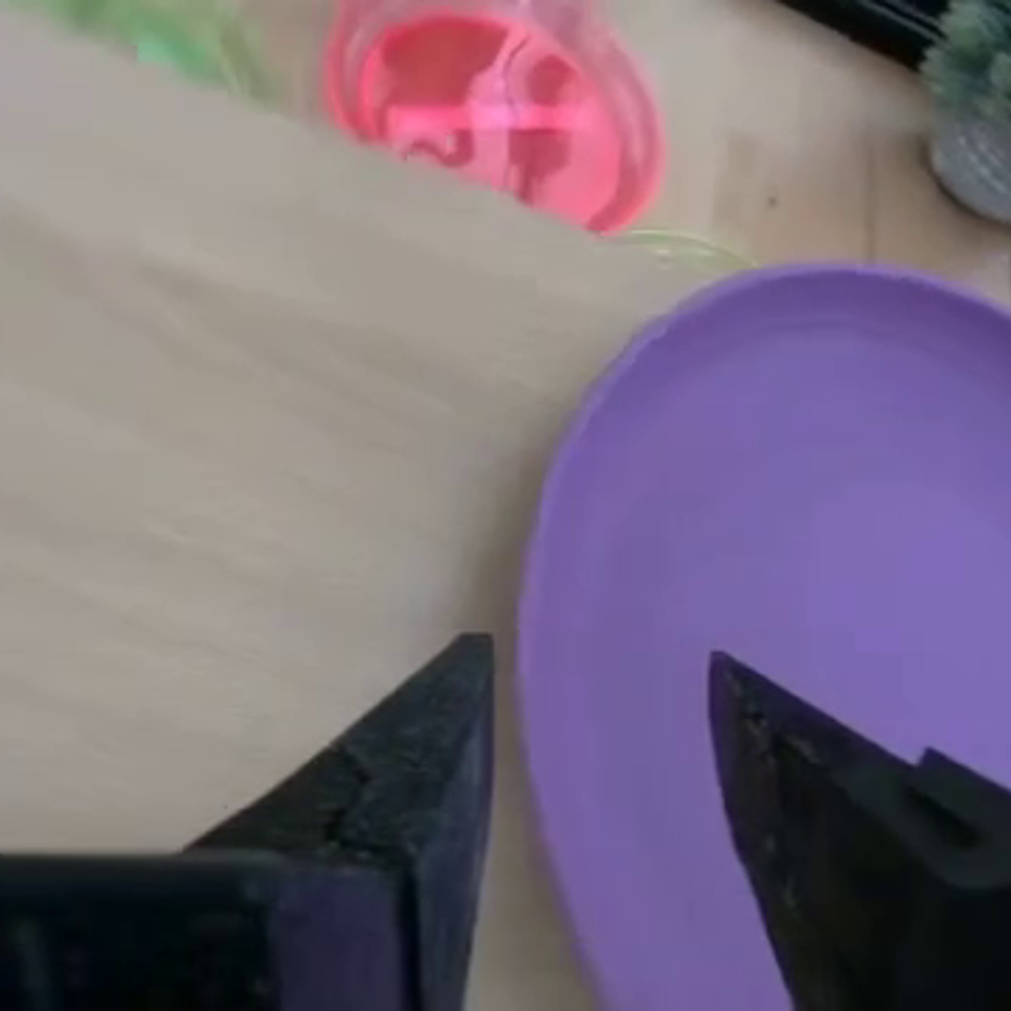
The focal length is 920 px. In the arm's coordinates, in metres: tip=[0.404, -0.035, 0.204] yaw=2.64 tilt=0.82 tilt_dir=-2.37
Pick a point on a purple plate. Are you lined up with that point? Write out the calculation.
Purple plate: at (869, 501)
Going straight down, the gripper lands at: (453, 747)
Offset right in the image ≈ 0.098 m
Offset up in the image ≈ 0.061 m
Image right, in the arm's axes = (cos(yaw), sin(yaw)) = (cos(2.64), sin(2.64)) = (-0.877, 0.481)
Image up, in the arm's axes = (-sin(yaw), cos(yaw)) = (-0.481, -0.877)
Move = offset right * image right + offset up * image up = 0.098 * (-0.877, 0.481) + 0.061 * (-0.481, -0.877) = (-0.115, -0.006) m
New position = tip + move = (0.404, -0.035) + (-0.115, -0.006) = (0.289, -0.041) m
Distance to move = sqrt((-0.115)^2 + (-0.006)^2) = 0.115 m
Lined up (within 0.02 m)? 0.115 >= 0.02, so no
